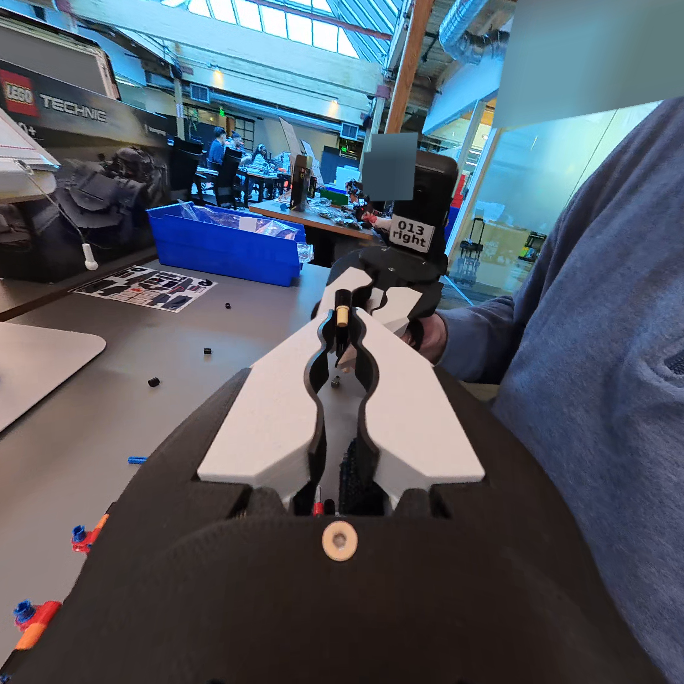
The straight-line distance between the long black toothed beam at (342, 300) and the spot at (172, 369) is 0.271 metres.
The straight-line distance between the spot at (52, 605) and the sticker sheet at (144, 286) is 0.461 metres.
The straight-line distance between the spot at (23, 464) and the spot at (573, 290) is 0.452 metres.
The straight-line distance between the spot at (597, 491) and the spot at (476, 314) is 0.218 metres.
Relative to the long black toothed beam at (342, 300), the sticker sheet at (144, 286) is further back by 0.344 metres.
